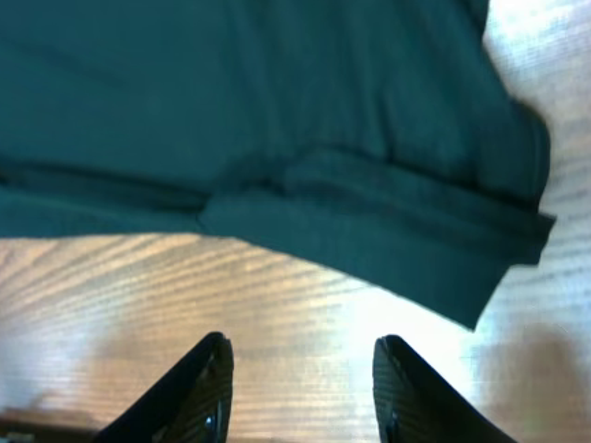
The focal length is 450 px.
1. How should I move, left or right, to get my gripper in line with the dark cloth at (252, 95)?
Left, no doubt.
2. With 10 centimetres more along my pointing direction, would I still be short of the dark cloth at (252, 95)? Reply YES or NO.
YES.
